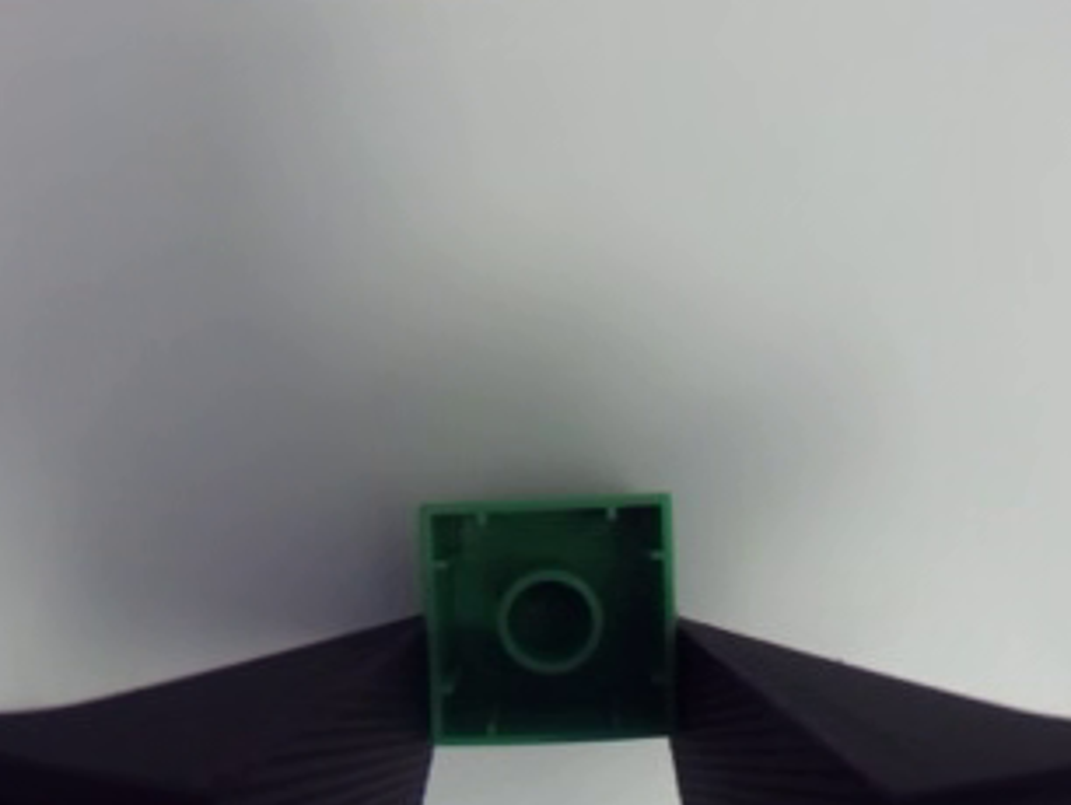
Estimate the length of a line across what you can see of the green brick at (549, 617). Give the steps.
True size ≈ 3.0 cm
Opposite edges: (543, 503), (556, 740)
Size in pixels = √((556 − 543)² + (740 − 503)²) = 237 px
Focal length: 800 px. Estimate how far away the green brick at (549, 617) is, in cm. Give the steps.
Depth = focal length × true size ÷ size in pixels = 800 × 3.0 ÷ 237 = 10.1 cm
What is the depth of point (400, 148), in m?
0.125
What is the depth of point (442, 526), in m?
0.098
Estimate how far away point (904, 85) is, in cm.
12.6
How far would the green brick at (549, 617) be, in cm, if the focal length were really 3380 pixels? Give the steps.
Depth = focal length × true size ÷ size in pixels = 3380 × 3.0 ÷ 237 = 42.8 cm
